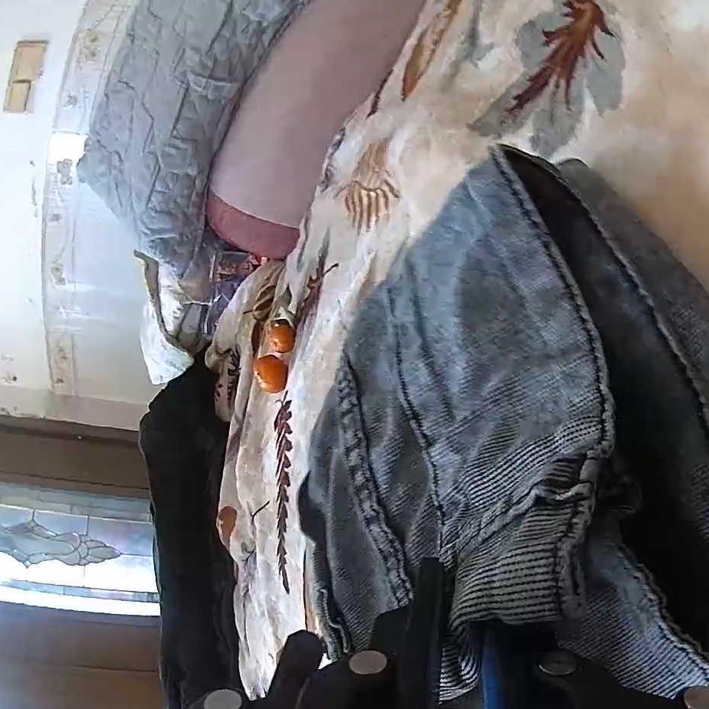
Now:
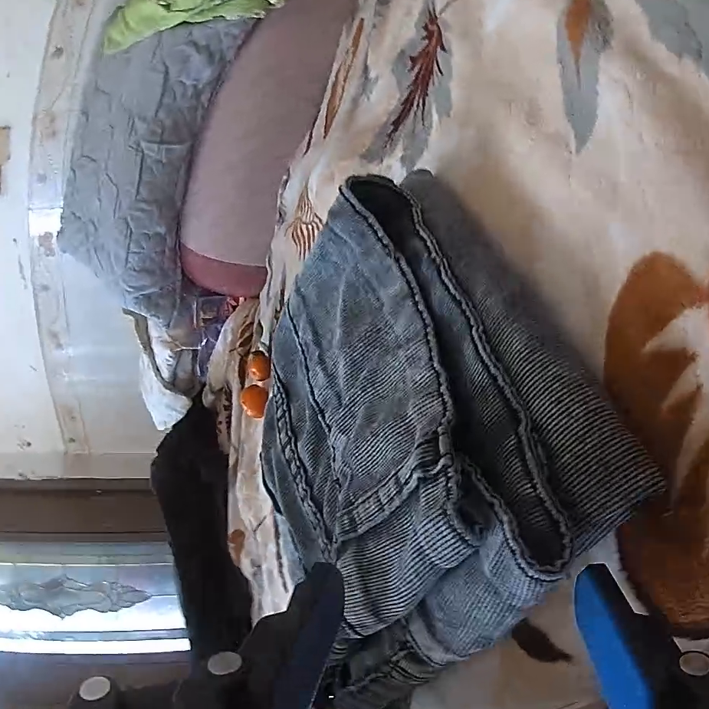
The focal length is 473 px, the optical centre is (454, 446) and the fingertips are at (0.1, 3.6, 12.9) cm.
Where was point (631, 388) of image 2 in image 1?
out of view
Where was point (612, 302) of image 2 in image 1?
out of view
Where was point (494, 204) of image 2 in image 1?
[694, 229]
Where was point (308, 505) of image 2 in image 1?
[380, 530]
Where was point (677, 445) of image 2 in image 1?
out of view
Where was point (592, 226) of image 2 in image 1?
out of view
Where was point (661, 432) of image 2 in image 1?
out of view
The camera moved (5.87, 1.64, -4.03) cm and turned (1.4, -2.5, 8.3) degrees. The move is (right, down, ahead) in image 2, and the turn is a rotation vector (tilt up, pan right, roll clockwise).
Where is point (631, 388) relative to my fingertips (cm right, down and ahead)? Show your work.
Same point in image 1: out of view, so can't triangulate
Estimated depth ≈ 12.0 cm
Right of the camera ≈ 4.8 cm
Down from the camera ≈ -1.6 cm
Offset = (right, down, depth) − fingertips = (4.8, -1.6, 12.0) − (0.1, 3.6, 12.9) = (4.7, -5.2, -0.9) cm
Between the fingers? no
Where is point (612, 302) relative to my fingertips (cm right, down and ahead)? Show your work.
Same point in image 1: out of view, so can't triangulate
Estimated depth ≈ 12.2 cm
Right of the camera ≈ 4.4 cm
Down from the camera ≈ -4.0 cm
Offset = (right, down, depth) − fingertips = (4.4, -4.0, 12.2) − (0.1, 3.6, 12.9) = (4.3, -7.6, -0.7) cm
Between the fingers? no
